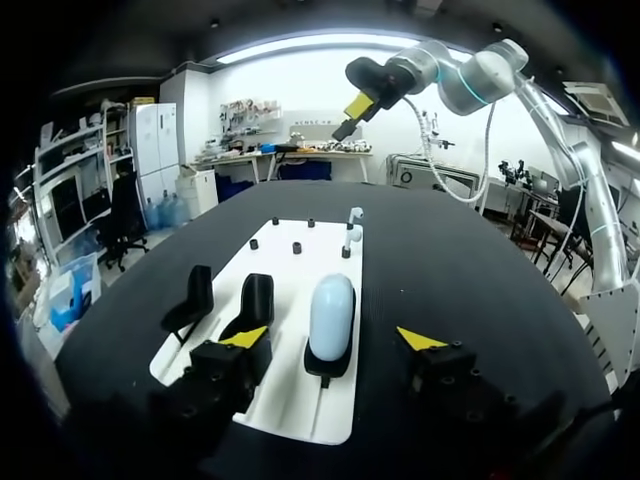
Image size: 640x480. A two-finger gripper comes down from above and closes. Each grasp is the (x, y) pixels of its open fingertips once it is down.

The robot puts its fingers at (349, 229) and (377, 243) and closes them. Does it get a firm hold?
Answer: No

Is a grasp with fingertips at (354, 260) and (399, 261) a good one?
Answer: No

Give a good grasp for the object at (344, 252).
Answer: [[338, 243], [362, 257]]

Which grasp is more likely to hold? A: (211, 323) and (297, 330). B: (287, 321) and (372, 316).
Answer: B

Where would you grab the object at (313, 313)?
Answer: [[293, 328], [368, 338]]

